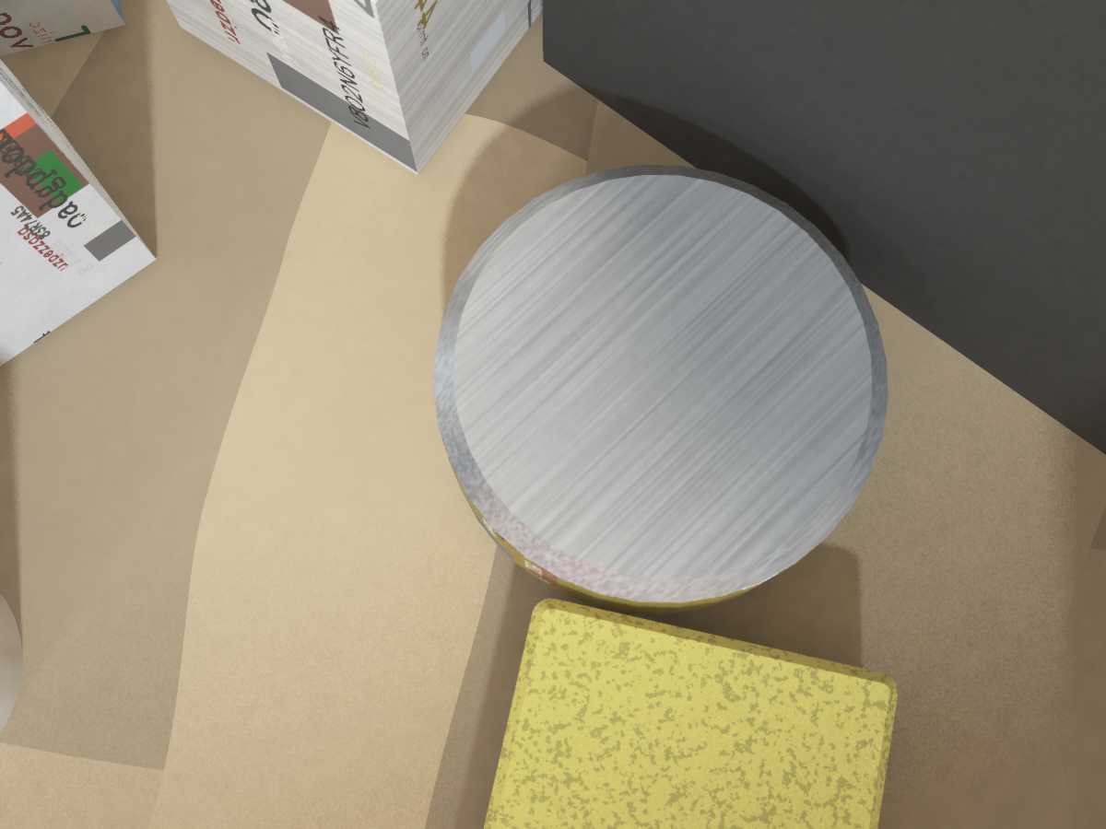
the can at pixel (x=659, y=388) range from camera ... 21.9 cm.
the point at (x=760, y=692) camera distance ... 21.4 cm.
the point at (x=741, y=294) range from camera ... 22.3 cm.
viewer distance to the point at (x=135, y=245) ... 25.1 cm.
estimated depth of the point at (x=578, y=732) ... 21.3 cm.
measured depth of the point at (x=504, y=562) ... 24.6 cm.
